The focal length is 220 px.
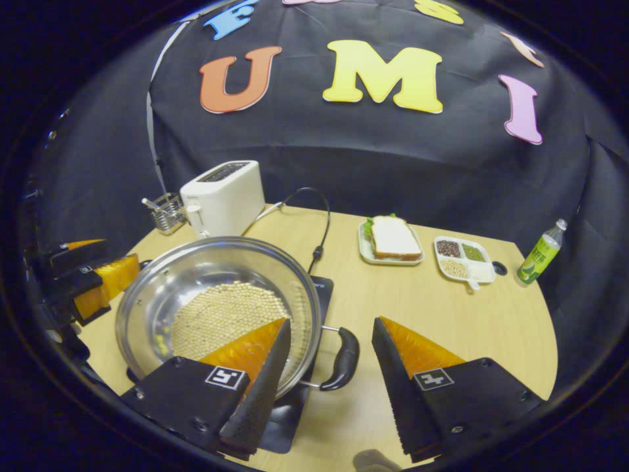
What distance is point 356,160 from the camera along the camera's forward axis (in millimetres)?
598

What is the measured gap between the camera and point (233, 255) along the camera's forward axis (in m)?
0.298

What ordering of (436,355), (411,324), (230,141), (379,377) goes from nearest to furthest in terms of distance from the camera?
1. (436,355)
2. (379,377)
3. (411,324)
4. (230,141)

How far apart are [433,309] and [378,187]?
0.454 metres

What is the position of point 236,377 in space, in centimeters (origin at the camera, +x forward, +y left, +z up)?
(6.4, 3.4, -6.5)

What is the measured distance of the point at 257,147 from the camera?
2.060 ft

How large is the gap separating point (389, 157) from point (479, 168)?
31.4 cm

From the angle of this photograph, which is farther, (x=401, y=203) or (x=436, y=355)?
(x=401, y=203)

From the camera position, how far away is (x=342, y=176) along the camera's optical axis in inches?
25.22

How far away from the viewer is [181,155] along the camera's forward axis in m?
0.664

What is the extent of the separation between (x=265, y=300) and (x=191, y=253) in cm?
13.7

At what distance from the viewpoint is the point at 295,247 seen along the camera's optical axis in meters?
0.488

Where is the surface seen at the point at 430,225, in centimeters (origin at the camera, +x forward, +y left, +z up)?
(67.6, -41.4, 4.7)

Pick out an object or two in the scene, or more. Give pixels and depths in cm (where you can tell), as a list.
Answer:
- cooktop [320, 292]
- table [436, 314]: 32.3 cm
- bottle [539, 252]
- beans [227, 314]: 25.8 cm
- tray [465, 258]: 41.8 cm
- sandwich [394, 236]: 46.4 cm

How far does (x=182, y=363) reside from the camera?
6.6cm

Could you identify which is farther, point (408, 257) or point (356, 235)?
point (356, 235)

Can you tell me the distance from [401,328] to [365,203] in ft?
1.987

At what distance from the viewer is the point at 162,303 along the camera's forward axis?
0.788ft
